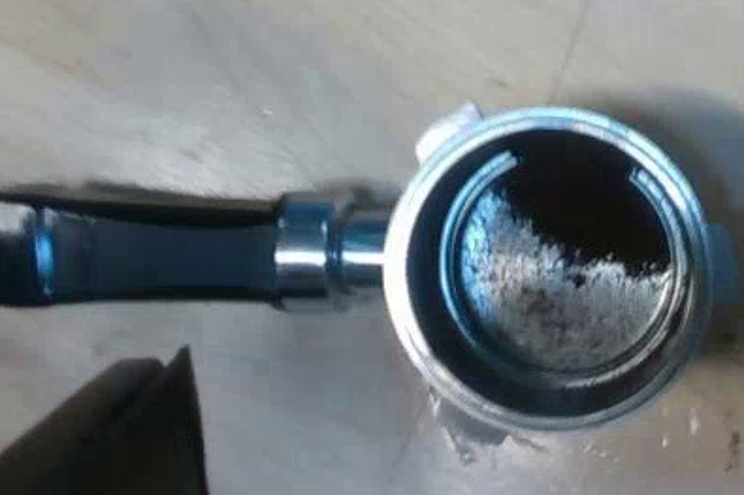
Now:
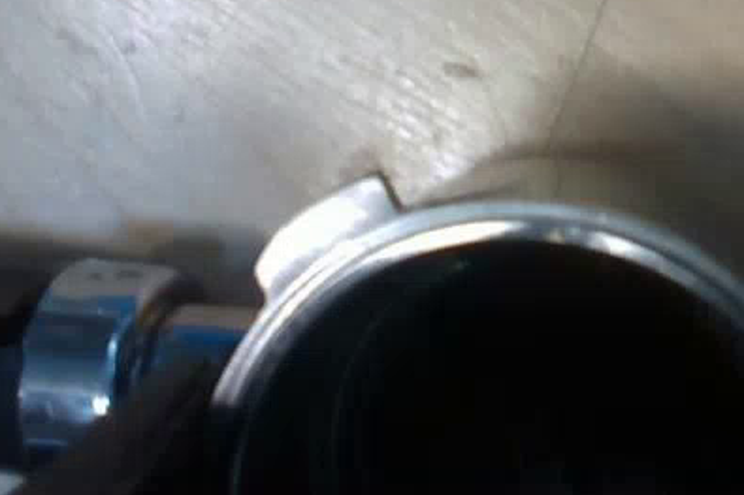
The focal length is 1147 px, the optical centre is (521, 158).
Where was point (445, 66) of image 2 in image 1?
[489, 83]
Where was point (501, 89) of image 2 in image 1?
[519, 93]
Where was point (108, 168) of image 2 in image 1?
[297, 149]
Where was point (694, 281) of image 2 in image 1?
[612, 141]
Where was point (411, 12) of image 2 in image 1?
[470, 54]
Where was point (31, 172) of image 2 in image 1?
[251, 154]
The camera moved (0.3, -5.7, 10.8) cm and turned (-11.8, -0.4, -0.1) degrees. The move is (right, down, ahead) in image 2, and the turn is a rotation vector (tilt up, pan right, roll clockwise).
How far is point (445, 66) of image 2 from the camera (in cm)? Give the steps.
Same point in image 1: (489, 83)
Lens distortion: small
With the camera's turn undone = (489, 83) rotated by (11.8, 0.4, 0.1) degrees = (496, -161)
Parallax in y = -161 - 66 = -227 px
Pixels from centre = -161 - 158 = -319 px
Depth = (focal length * move down - pixels from centre * move ahead) / parallax = (1147 * (-5.7) - (-319) * 10.8) / (-227) = (-6537.9 - (-3445.2)) / (-227) = -3092.7 / (-227) = 13.6 cm
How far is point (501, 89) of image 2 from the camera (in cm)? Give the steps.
Same point in image 1: (519, 93)
Lens distortion: small
With the camera's turn undone = (519, 93) rotated by (11.8, 0.4, 0.1) degrees = (527, -150)
Parallax in y = -150 - 89 = -239 px
Pixels from centre = -150 - 158 = -308 px
Depth = (focal length * move down - pixels from centre * move ahead) / parallax = (1147 * (-5.7) - (-308) * 10.8) / (-239) = (-6537.9 - (-3326.4)) / (-239) = -3211.5 / (-239) = 13.4 cm
